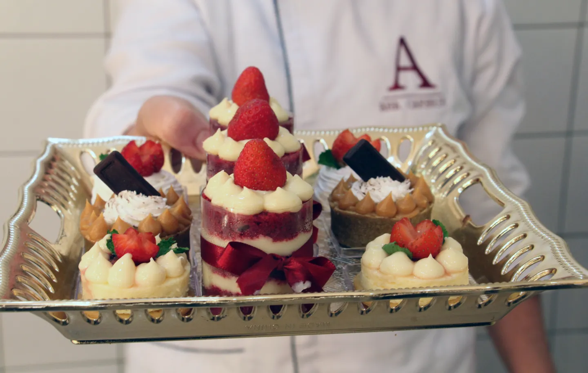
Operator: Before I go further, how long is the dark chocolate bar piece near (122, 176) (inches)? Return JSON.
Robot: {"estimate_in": 2}
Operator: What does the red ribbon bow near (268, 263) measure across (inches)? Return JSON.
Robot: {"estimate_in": 3}
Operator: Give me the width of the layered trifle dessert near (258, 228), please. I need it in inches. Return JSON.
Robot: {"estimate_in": 3}
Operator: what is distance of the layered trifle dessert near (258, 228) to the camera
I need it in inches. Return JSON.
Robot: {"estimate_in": 23}
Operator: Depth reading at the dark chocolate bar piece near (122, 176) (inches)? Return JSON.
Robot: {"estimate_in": 27}
